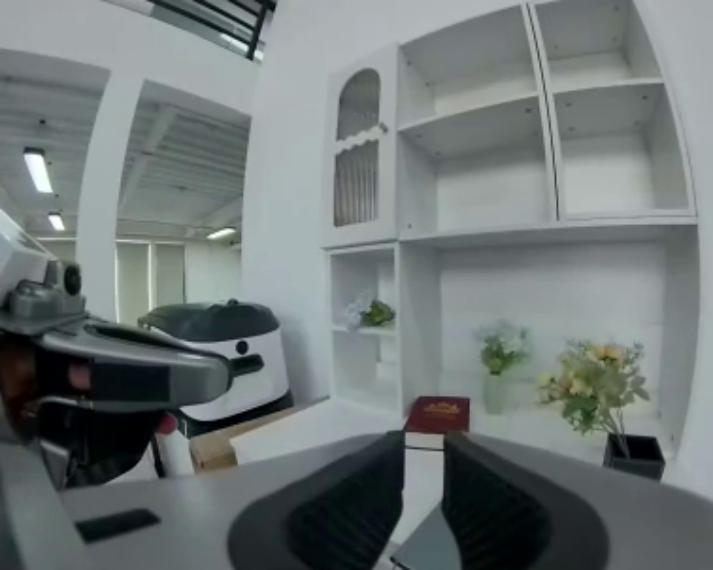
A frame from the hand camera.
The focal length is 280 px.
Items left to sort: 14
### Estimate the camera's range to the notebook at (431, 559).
Approximately 29.1 cm.

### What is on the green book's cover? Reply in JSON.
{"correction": "The book is dark red, not green", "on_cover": "gold-coloured markings"}

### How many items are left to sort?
There are 14 items left to sort.

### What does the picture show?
A gripper's view of a white shelving unit with flowers and a book, with other robot equipment and a black-and-white appliance to the left.

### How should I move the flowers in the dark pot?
Hold the dark pot low and keep it upright so the stems don't tip or get crushed.

